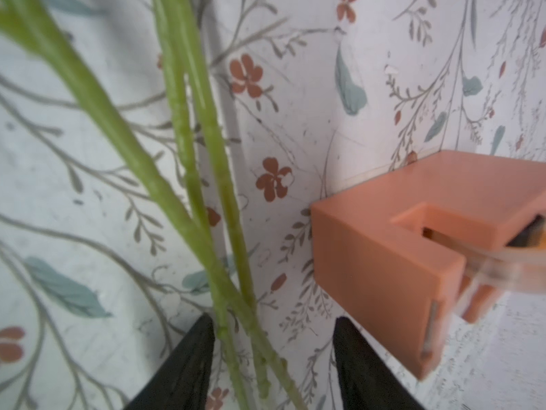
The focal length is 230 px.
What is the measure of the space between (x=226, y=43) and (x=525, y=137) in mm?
304

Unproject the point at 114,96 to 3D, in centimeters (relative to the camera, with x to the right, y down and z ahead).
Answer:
(-4.3, -2.7, 6.1)

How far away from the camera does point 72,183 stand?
2.47 inches

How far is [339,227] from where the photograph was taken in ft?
0.30

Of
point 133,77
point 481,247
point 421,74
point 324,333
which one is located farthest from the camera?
point 324,333

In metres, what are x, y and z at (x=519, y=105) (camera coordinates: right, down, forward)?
(0.211, -0.080, 0.192)

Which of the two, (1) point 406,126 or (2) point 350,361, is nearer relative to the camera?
(2) point 350,361

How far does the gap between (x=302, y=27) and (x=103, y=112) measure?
0.228 feet

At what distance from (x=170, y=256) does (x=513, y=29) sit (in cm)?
24.9

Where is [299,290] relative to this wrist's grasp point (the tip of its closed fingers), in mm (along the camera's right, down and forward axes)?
(13, -7, 25)

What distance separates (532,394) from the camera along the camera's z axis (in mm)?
416

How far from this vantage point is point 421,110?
129mm

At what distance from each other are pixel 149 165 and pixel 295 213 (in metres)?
0.06

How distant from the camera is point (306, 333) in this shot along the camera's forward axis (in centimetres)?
13.6

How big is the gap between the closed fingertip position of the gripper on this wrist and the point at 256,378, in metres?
0.05

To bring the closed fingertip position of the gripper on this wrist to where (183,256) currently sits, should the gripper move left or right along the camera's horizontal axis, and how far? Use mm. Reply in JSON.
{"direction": "left", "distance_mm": 34}

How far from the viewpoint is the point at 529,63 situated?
18.0cm

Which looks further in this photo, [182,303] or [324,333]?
[324,333]

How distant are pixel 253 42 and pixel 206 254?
0.231ft

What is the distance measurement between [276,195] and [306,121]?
0.102 feet

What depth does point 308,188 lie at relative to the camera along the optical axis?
10.4 centimetres

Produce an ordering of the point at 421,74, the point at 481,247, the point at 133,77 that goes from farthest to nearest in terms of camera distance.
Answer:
the point at 421,74 > the point at 481,247 > the point at 133,77

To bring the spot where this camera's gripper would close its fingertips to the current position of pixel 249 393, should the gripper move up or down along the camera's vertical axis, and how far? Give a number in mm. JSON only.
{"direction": "down", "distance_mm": 46}

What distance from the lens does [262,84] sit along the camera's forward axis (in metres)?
0.08

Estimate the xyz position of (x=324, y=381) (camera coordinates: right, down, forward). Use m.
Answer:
(0.036, 0.116, 0.164)

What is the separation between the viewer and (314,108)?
0.306 feet

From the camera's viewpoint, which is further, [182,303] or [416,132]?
[416,132]
